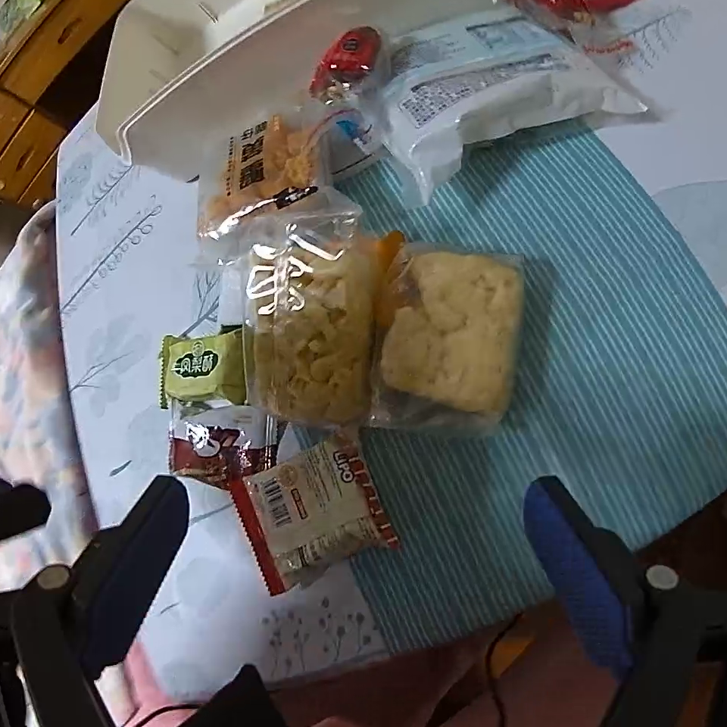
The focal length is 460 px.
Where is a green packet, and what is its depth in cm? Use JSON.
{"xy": [204, 372], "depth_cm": 26.9}
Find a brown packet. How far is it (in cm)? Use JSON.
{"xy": [223, 448], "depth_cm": 25.7}
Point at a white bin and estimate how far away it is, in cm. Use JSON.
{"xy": [294, 13], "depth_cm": 21.4}
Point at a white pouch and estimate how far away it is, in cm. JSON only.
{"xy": [491, 88], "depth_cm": 19.2}
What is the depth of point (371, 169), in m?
0.267
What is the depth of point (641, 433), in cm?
17.9
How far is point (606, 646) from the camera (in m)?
0.064
